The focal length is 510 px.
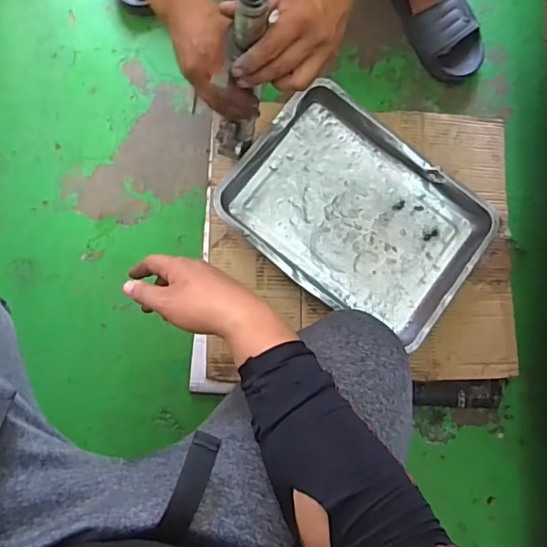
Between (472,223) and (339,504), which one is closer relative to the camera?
(339,504)

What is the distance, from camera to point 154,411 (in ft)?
2.631

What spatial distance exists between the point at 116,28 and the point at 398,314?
0.664m

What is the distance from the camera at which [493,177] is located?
2.890ft

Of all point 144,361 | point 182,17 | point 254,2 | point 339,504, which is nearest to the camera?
point 339,504

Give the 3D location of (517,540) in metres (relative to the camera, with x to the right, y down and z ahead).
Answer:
(0.403, 0.442, 0.846)

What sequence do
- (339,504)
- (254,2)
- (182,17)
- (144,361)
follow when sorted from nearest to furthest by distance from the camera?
(339,504), (254,2), (182,17), (144,361)

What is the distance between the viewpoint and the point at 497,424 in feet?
2.792

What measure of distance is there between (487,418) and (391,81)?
600 millimetres

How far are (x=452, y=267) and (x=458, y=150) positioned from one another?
8.37 inches

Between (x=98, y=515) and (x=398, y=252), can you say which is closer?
(x=98, y=515)

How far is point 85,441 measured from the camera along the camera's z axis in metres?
0.784

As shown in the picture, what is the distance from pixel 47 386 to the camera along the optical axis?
774 mm

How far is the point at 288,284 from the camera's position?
2.705ft

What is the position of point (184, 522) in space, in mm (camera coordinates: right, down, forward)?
(-75, 208, 428)

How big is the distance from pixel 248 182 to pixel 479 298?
0.423 meters

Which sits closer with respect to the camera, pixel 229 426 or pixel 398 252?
pixel 229 426

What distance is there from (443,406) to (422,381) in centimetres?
5.9

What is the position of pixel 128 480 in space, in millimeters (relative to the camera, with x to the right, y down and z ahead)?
(-129, 185, 458)

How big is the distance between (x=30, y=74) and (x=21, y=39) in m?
0.067

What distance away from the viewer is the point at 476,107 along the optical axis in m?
0.908

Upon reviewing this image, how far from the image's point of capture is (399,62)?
2.955ft

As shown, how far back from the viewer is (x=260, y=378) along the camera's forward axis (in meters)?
0.443
